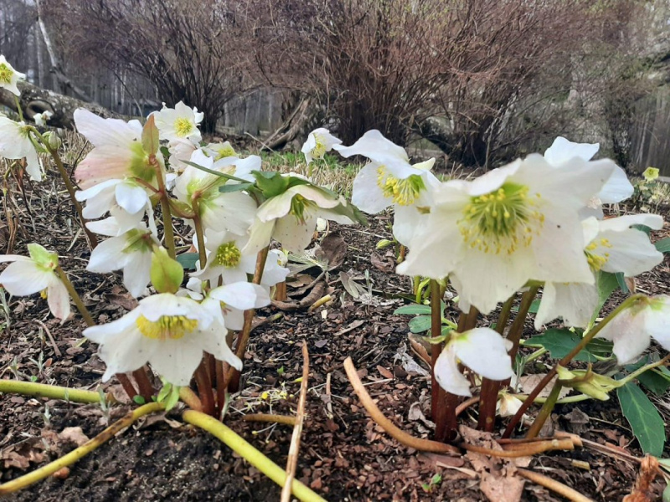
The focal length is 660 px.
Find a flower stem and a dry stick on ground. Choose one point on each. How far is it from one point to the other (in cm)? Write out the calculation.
Flower stem: pixel (568, 360), depth ~ 26.0 cm
Dry stick on ground: pixel (438, 444), depth ~ 27.6 cm
Gap in the image plane ~ 6.2 cm
Depth gap = 27.6 - 26.0 = 1.6 cm
Distance = sqrt(gap in the image plane**2 + depth gap**2) = sqrt(6.2**2 + 1.6**2) = 6.4 cm
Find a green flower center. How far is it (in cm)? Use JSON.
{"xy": [502, 219], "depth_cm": 23.0}
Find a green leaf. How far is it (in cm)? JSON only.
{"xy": [642, 418], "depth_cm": 27.8}
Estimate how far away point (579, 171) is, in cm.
20.2
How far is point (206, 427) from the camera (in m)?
0.28
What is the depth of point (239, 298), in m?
0.24
